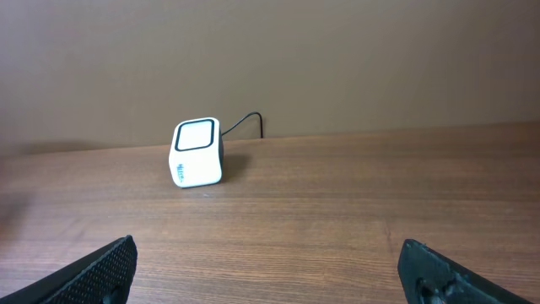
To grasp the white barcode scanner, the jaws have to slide left.
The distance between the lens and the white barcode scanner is 47.4 cm.
